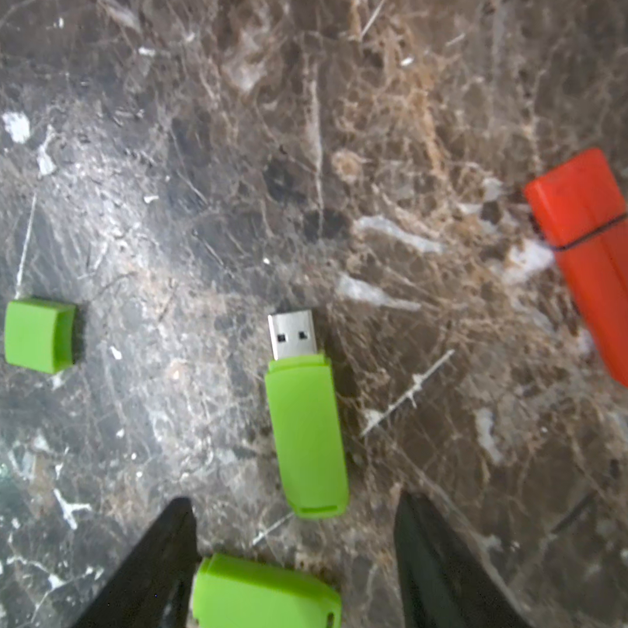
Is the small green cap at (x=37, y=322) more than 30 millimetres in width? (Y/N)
N
